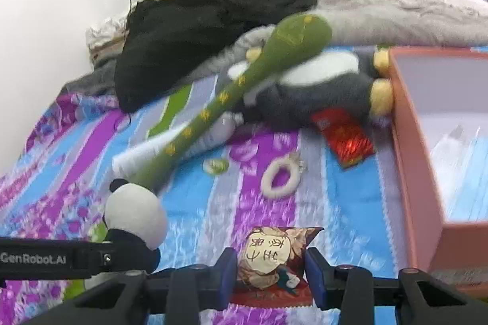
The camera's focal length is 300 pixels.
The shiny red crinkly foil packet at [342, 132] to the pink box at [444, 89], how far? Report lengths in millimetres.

196

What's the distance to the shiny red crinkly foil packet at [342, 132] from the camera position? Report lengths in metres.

0.415

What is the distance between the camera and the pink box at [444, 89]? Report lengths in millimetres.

404

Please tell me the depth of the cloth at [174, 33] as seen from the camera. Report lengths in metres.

0.596

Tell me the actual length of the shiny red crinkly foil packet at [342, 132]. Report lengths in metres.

0.087

